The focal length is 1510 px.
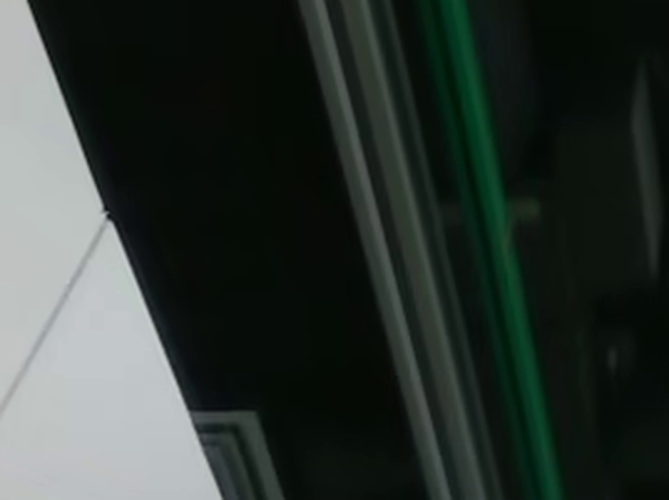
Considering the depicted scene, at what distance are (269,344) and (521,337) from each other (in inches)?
19.96

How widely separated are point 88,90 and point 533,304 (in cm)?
97.5

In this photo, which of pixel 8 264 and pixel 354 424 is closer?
pixel 8 264

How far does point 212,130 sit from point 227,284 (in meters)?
0.363

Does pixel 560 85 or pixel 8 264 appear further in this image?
pixel 560 85

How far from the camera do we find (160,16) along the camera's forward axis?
266.6cm

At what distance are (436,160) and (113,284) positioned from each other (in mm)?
1918

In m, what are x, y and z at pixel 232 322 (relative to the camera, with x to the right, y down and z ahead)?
(-0.204, 0.145, 3.062)

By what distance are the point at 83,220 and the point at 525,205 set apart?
2117 mm

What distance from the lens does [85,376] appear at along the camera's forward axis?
0.840 meters

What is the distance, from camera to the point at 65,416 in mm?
816

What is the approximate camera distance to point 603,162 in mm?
2840

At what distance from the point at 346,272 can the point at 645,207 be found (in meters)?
0.592

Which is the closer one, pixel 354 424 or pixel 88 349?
pixel 88 349

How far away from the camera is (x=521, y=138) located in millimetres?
2798

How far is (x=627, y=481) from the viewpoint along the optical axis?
133.47 inches

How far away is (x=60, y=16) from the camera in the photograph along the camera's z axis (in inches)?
107.67

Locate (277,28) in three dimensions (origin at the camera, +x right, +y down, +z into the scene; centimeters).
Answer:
(-9.7, -37.9, 260.6)

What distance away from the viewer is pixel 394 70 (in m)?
2.625

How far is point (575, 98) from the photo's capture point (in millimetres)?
2788

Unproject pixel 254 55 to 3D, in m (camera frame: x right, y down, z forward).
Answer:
(-0.137, -0.338, 2.656)
